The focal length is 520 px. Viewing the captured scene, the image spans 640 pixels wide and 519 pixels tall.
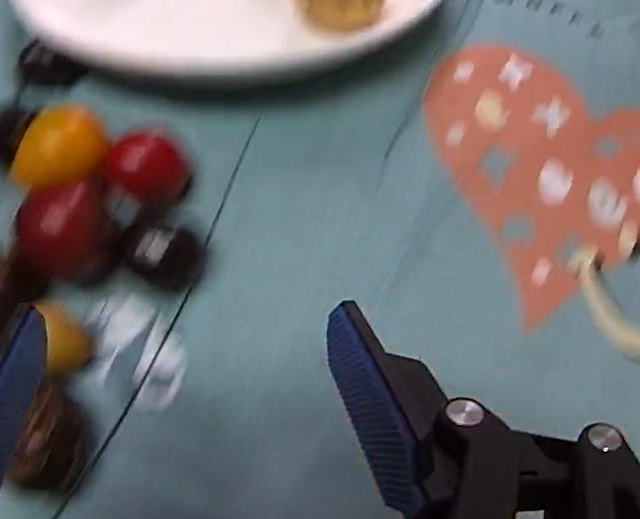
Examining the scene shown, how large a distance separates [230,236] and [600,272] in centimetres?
15.6

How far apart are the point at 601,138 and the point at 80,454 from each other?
0.258 m

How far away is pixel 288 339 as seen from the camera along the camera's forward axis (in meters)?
0.182

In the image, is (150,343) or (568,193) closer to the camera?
(150,343)

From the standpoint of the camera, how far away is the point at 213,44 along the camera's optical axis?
23.0 cm

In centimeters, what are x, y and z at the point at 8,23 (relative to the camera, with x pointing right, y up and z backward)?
(-17.7, 13.6, -23.7)

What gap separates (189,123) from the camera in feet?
0.700

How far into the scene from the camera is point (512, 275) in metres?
0.196

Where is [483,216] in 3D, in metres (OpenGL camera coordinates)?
(0.068, 0.016, -0.205)

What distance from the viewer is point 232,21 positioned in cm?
23.8

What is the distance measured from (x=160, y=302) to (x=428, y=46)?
17.7 cm

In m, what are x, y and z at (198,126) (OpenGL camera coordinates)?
(-0.052, 0.057, -0.213)

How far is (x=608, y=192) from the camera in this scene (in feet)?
0.697

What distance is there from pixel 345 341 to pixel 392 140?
0.408ft

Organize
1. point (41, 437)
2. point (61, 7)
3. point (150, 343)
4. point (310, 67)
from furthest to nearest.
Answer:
point (61, 7)
point (310, 67)
point (150, 343)
point (41, 437)

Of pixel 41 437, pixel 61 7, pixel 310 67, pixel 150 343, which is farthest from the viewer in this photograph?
pixel 61 7

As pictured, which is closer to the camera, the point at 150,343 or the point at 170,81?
the point at 150,343

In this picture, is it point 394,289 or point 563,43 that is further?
point 563,43

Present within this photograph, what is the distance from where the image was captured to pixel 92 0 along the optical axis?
0.241m

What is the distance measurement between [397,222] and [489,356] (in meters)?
0.063

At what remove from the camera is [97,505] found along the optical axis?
0.151m

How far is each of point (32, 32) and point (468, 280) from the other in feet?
0.838

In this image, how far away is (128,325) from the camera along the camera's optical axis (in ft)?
0.589
